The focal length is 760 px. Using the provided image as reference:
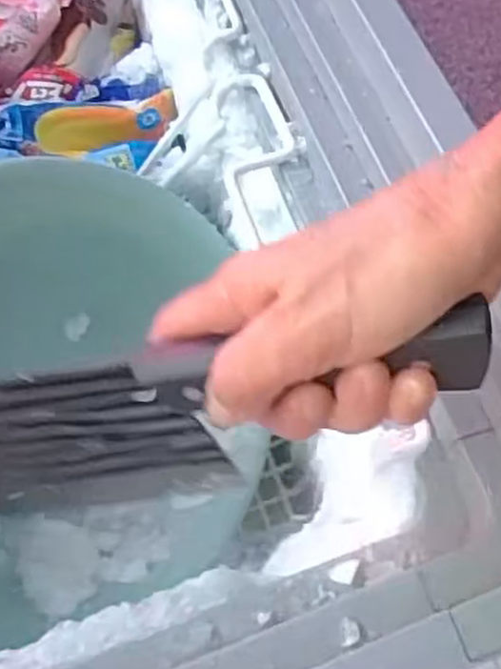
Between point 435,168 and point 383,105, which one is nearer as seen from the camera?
point 435,168

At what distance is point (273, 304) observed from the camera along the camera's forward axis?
0.786ft

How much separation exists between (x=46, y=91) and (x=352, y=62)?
29.0 centimetres

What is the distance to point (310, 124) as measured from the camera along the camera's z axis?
409 millimetres

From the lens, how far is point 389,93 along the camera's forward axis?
0.377m

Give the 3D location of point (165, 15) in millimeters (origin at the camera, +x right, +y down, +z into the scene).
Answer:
(-64, -238, 546)

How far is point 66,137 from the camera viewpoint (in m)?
0.546

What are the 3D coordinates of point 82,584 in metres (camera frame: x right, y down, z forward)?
(-0.106, 0.157, 0.512)

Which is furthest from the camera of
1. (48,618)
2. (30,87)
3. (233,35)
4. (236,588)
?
(30,87)

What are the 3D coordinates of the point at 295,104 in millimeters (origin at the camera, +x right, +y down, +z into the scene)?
(26, -131, 417)

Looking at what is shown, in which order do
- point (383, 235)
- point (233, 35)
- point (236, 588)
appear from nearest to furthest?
1. point (383, 235)
2. point (236, 588)
3. point (233, 35)

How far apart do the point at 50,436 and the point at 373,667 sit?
0.493ft

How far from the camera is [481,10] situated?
5.079ft

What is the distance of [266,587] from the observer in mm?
321

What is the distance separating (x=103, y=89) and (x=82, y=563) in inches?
13.31

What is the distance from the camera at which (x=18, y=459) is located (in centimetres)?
33.3

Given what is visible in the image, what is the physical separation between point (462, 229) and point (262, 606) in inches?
6.94

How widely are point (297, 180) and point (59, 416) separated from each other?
7.27 inches

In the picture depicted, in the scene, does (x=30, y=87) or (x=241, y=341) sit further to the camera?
(x=30, y=87)

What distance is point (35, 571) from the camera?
20.24 inches

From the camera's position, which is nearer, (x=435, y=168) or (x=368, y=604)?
(x=435, y=168)

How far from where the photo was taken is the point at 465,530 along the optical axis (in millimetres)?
326

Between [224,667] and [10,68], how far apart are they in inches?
20.07
